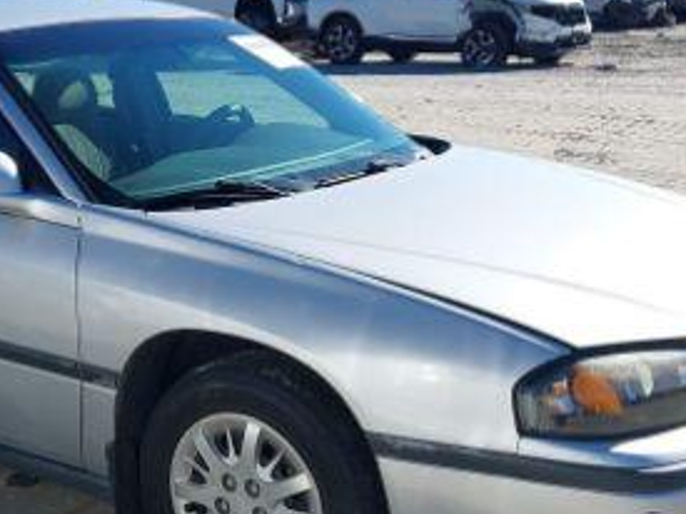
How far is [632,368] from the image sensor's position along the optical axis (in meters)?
3.10

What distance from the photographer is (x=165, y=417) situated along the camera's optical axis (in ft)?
11.3

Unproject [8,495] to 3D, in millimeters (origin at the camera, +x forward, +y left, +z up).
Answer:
(4301, 1146, -816)

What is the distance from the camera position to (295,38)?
23.1m

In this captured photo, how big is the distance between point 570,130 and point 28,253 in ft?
32.2

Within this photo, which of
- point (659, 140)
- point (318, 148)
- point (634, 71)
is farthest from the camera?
point (634, 71)

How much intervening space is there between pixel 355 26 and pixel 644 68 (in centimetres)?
434

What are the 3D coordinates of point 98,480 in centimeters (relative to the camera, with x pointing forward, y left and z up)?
(369, 71, -65)

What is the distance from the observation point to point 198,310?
3.35 meters

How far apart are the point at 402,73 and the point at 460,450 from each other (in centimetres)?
1661

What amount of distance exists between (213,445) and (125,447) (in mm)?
320

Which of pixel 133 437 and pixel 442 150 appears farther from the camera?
pixel 442 150

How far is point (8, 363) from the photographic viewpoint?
3719 mm

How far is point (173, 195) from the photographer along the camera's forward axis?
3701 millimetres

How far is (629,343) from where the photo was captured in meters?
3.11

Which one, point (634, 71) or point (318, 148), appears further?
point (634, 71)

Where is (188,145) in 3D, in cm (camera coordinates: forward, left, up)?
(405, 48, 35)

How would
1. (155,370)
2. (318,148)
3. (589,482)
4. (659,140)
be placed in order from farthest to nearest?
1. (659,140)
2. (318,148)
3. (155,370)
4. (589,482)

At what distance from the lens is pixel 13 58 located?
3.95 m

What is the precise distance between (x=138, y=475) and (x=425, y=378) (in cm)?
101

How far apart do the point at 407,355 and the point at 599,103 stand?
12.5 m

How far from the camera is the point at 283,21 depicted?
21910 millimetres

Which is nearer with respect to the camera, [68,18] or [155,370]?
[155,370]
